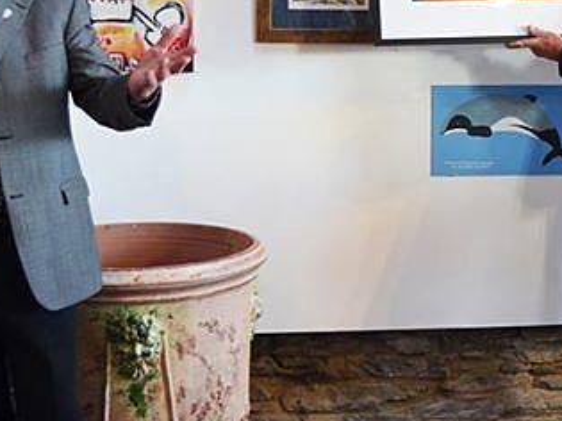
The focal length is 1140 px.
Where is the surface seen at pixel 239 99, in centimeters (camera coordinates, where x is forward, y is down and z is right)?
(328, -32, -12)

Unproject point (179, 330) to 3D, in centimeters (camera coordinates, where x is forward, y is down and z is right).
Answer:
(274, 29, -24)

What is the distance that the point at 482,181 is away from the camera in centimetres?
335

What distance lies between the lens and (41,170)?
235 cm

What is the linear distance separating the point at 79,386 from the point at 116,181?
0.72 m

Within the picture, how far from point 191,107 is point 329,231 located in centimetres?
53

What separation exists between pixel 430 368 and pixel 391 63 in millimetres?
949

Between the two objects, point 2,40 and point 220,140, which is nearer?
point 2,40

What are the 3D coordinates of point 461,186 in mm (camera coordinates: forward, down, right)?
(3348, -72, 535)

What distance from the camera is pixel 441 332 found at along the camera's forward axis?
3470mm

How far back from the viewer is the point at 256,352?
3.45 meters

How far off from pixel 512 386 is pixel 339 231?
755 millimetres

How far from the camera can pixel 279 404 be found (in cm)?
348

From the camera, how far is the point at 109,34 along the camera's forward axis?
3.21m

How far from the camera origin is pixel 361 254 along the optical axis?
3364 mm

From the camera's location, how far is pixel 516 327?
3.45m

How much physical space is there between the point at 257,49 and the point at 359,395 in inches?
43.1

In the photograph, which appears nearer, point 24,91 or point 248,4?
point 24,91

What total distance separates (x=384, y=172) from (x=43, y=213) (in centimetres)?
126

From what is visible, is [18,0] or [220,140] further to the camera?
[220,140]

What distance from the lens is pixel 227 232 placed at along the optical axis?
10.1 ft
